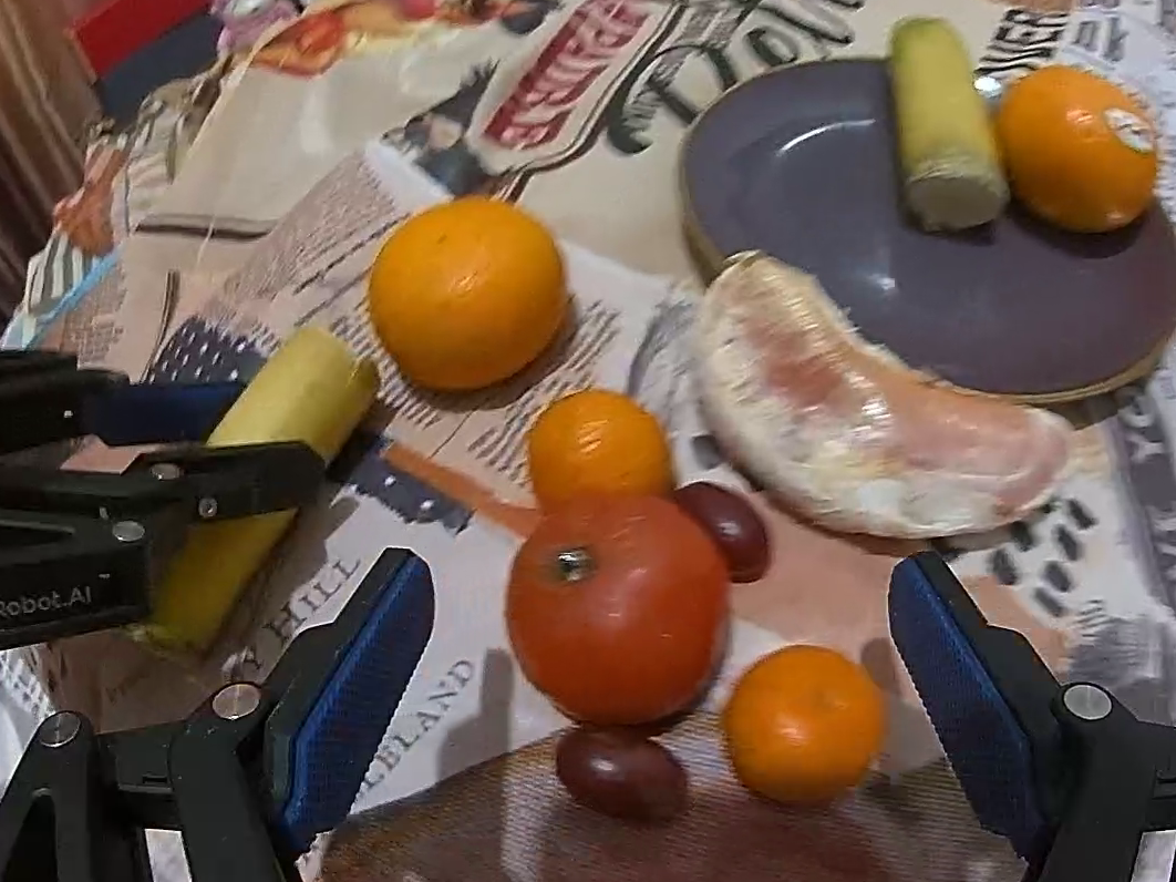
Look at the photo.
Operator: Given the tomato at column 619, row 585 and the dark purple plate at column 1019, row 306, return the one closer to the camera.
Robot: The tomato.
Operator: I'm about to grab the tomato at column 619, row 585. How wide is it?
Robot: 4.4 centimetres.
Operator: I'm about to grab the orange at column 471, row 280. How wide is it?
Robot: 6.0 centimetres.
